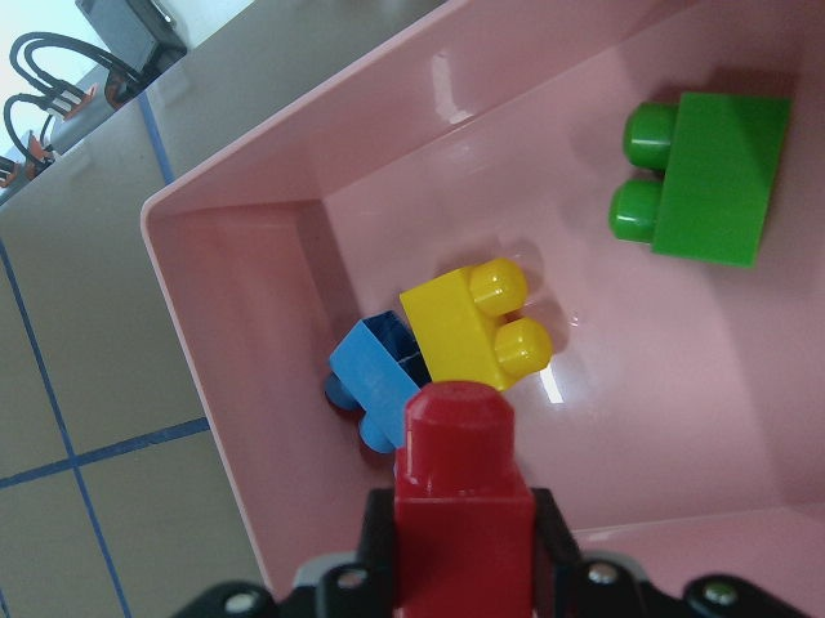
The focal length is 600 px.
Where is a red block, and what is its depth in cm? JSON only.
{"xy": [465, 507], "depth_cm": 13.5}
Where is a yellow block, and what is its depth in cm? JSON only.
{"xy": [456, 312], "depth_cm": 29.2}
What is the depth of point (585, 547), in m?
0.304
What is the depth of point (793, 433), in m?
0.260
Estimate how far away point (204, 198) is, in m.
0.298
